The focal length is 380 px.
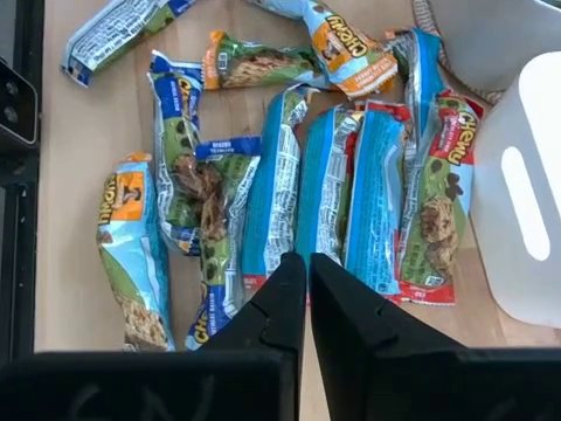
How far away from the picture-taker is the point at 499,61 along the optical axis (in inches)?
8.99

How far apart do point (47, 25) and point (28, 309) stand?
0.666 feet

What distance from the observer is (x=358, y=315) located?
0.069 meters

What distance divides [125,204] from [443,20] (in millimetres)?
244

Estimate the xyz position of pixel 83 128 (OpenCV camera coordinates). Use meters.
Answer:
(-0.132, -0.055, 0.254)

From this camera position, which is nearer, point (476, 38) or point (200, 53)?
point (476, 38)

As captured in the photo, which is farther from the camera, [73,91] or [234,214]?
[73,91]

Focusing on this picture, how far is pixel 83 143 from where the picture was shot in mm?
251

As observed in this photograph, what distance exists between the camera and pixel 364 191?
0.227 metres

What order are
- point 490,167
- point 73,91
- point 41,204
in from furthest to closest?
point 73,91 > point 41,204 > point 490,167

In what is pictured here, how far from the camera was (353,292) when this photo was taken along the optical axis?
79 millimetres

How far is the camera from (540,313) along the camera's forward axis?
197 millimetres

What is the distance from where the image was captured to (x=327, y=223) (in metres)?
0.222

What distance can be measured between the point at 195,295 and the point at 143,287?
0.109 ft

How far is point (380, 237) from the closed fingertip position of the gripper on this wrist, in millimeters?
121

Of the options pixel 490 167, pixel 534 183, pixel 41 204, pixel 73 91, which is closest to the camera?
pixel 534 183

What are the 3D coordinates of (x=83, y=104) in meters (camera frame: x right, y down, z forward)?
(-0.135, -0.073, 0.259)

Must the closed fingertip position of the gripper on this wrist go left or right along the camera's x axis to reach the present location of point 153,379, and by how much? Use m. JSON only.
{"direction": "left", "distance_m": 0.022}

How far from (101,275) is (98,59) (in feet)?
0.462

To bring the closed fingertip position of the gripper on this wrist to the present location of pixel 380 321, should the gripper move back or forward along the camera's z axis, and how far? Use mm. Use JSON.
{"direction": "back", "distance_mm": 42}

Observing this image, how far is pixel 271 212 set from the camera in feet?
0.711

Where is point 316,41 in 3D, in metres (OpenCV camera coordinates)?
(0.023, -0.111, 0.249)

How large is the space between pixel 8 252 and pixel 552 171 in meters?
0.300

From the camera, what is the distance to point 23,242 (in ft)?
0.762

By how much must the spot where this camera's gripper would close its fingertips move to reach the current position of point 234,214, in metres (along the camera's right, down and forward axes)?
(-0.036, -0.015, 0.104)

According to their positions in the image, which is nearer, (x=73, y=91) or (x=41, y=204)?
(x=41, y=204)

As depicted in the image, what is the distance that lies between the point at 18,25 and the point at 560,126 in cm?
35.4
